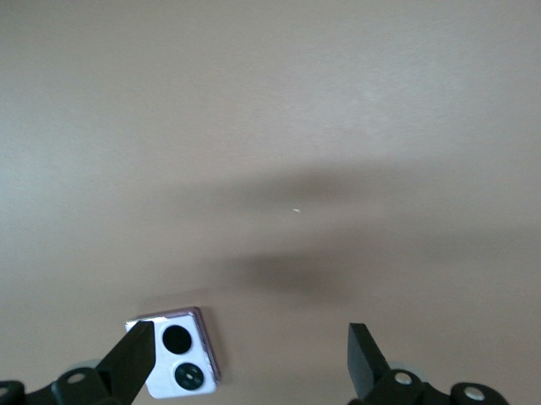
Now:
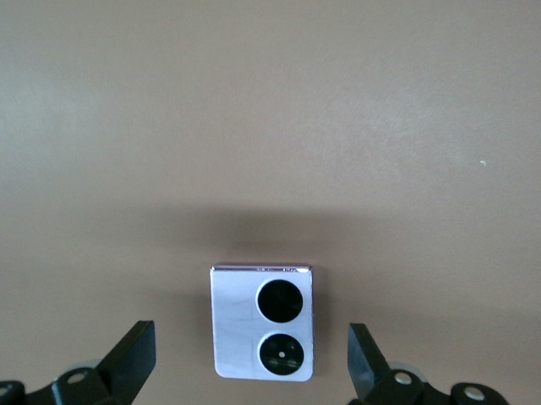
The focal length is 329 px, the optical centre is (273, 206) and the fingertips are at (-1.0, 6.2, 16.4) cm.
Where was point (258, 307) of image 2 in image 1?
[164, 346]
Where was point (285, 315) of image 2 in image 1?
[183, 349]
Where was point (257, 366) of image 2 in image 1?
[176, 387]
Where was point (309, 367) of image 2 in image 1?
[211, 381]
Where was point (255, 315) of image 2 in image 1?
[164, 352]
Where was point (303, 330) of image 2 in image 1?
[198, 357]
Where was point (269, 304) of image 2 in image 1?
[170, 342]
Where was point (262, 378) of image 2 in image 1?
[182, 395]
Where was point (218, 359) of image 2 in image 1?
[149, 386]
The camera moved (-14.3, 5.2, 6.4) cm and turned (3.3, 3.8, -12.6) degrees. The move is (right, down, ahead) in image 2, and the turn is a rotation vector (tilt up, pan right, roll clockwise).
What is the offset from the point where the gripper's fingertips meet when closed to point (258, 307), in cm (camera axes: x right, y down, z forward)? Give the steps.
In image 1: (164, 346)
Lens distortion: small
With the camera's turn undone = (164, 346) rotated by (-3.3, -3.8, 12.6) degrees = (104, 342)
Parallax in x = 104 - 258 = -154 px
Pixels from centre = 104 - 273 = -169 px
Depth = (focal length · move right - pixels from centre · move ahead) / parallax = (329 · (-14.3) - (-169) · 6.4) / (-154) = (-4704.7 - (-1081.6)) / (-154) = -3623.1 / (-154) = 23.5 cm
Right of the camera = (x - centre x) · depth / focal length = (258 - 273) · 23.5 / 329 = -1.1 cm
Down from the camera = (y - centre y) · depth / focal length = (307 - 206) · 23.5 / 329 = 7.2 cm
From the fingertips = (right, down, depth) - fingertips = (-1.1, 7.2, 23.5) - (-1.0, 6.2, 16.4) = (-0.1, 1.0, 7.1) cm
Between the fingers? no
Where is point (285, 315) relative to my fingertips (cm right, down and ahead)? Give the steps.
In image 1: (183, 349)
Lens distortion: small
With the camera's turn undone = (183, 349) rotated by (-3.3, -3.8, 12.6) degrees = (124, 349)
Parallax in x = 124 - 285 = -161 px
Pixels from centre = 124 - 273 = -149 px
Depth = (focal length · move right - pixels from centre · move ahead) / parallax = (329 · (-14.3) - (-149) · 6.4) / (-161) = (-4704.7 - (-953.6)) / (-161) = -3751.1 / (-161) = 23.3 cm
Right of the camera = (x - centre x) · depth / focal length = (285 - 273) · 23.3 / 329 = 0.8 cm
Down from the camera = (y - centre y) · depth / focal length = (315 - 206) · 23.3 / 329 = 7.7 cm
From the fingertips = (right, down, depth) - fingertips = (0.8, 7.7, 23.3) - (-1.0, 6.2, 16.4) = (1.8, 1.5, 6.9) cm
Between the fingers? no
